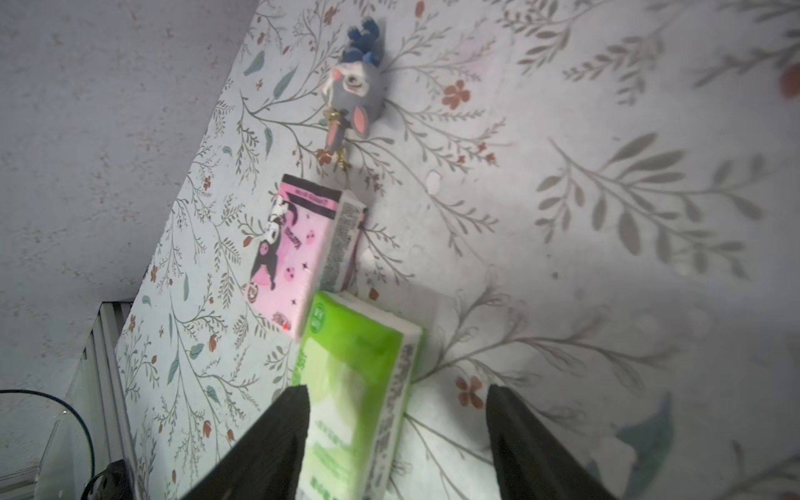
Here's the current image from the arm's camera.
<question>If you swept your eyes up from the bottom edge of the picture, which of the green pack at [356, 389] or the pink pack at [293, 255] would you come to first?</question>
<answer>The green pack</answer>
<question>Does a band rising from the image's bottom edge touch the rabbit keychain at [356, 86] before it touches the pink pack at [293, 255]?</question>
<answer>No</answer>
